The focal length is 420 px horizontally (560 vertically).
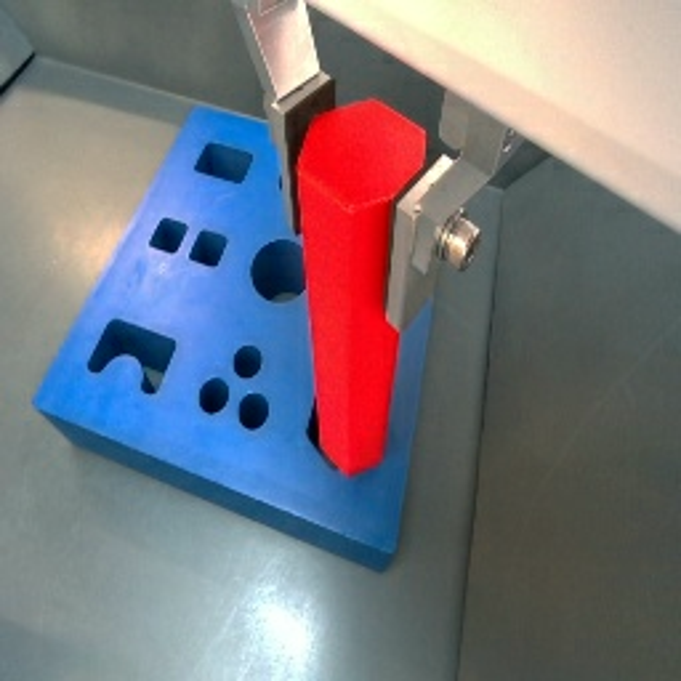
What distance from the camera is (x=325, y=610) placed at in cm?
25.3

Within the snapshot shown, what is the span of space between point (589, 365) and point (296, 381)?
0.586 ft

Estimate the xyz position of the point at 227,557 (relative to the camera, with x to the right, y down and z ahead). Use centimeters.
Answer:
(-6.7, 10.4, 26.4)

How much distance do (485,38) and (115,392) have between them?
25.1cm

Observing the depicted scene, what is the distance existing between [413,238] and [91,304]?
25.0 cm

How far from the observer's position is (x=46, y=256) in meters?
0.358

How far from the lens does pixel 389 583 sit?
0.260m

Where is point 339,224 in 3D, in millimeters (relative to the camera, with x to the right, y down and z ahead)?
(2, -24, 115)

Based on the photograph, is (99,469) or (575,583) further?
(99,469)

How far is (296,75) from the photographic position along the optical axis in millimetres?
122

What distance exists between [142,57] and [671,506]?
20.52 inches

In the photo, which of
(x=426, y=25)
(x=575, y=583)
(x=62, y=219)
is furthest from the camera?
(x=62, y=219)

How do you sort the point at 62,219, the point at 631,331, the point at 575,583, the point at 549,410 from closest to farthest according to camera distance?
1. the point at 575,583
2. the point at 631,331
3. the point at 549,410
4. the point at 62,219

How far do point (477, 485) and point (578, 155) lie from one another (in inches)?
9.46

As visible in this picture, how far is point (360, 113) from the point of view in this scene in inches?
5.06

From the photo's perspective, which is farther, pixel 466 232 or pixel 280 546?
pixel 280 546

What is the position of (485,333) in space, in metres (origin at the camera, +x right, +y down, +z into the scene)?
(0.123, -0.004, 0.335)

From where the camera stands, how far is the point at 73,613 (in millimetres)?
249

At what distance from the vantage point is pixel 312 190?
11.7 cm

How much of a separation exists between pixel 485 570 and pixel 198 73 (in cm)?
43.0

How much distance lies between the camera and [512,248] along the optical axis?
0.350 metres

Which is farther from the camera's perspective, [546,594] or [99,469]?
[99,469]

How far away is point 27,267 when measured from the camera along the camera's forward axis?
35.4cm
